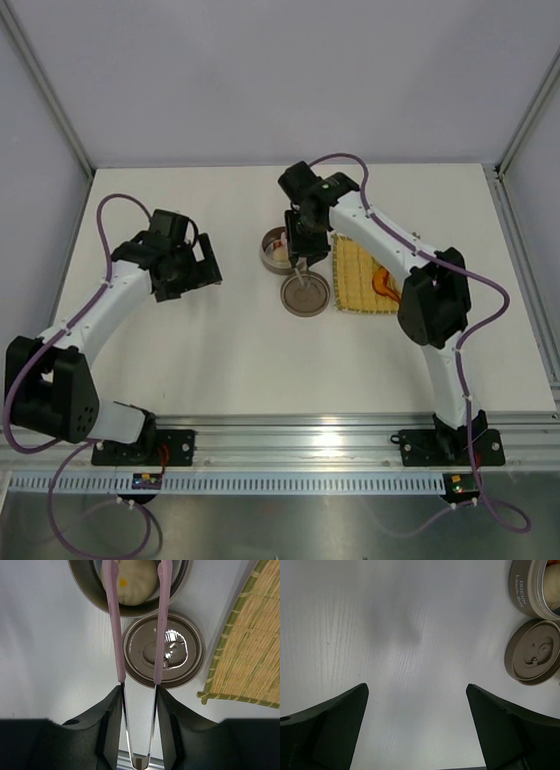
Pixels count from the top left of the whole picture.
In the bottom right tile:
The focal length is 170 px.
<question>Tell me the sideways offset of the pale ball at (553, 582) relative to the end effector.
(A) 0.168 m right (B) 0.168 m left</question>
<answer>A</answer>
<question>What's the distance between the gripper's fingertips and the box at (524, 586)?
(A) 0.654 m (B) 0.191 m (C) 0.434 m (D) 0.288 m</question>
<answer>B</answer>
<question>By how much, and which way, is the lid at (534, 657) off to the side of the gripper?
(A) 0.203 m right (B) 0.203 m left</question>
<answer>A</answer>
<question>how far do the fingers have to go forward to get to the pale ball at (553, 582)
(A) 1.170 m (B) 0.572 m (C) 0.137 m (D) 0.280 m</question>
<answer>C</answer>
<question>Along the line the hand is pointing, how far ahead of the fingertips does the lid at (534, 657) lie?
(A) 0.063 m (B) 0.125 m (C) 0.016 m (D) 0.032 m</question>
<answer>B</answer>
